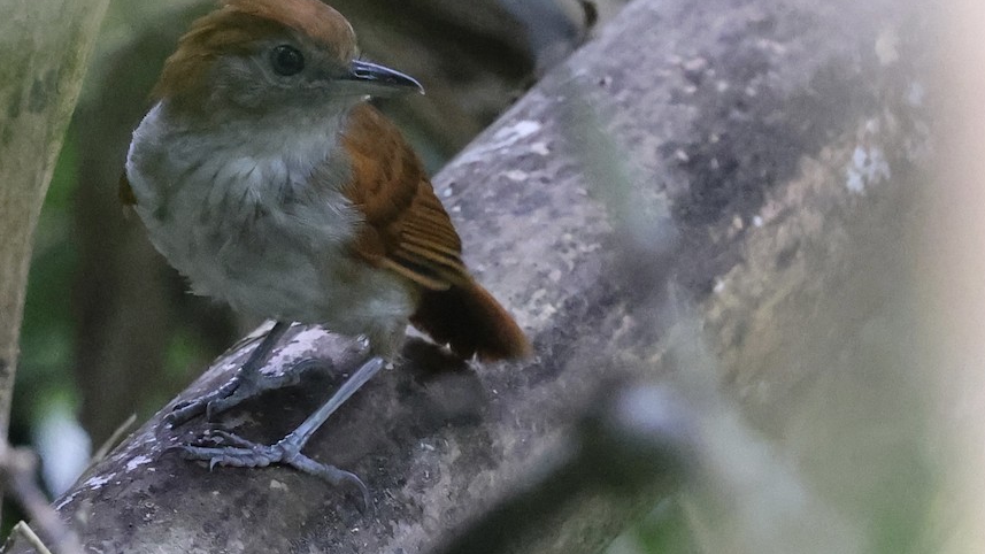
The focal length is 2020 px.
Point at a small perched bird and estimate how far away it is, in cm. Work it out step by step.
Pixel: (298, 206)
Edges: (215, 12), (360, 486)
Apparent size = √((360 - 215)² + (486 - 12)²) = 496 px
Actual size ≈ 7.6 cm
Depth = focal length × actual size / apparent size = 2020 × 7.6 / 496 = 31.0 cm
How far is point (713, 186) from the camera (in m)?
0.341
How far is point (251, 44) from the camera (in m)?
0.305
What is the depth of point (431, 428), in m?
0.303
